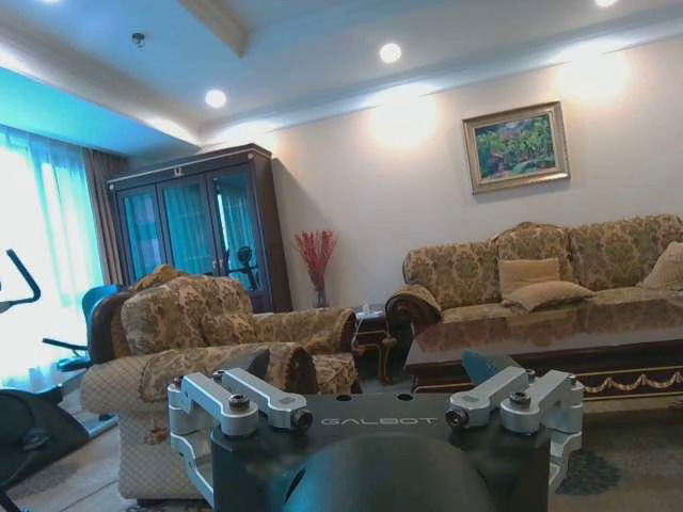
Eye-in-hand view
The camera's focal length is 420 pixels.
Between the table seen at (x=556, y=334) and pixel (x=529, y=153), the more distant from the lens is pixel (x=529, y=153).
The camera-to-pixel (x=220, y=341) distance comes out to 2.08 m.
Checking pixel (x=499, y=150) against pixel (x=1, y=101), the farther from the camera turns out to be pixel (x=499, y=150).
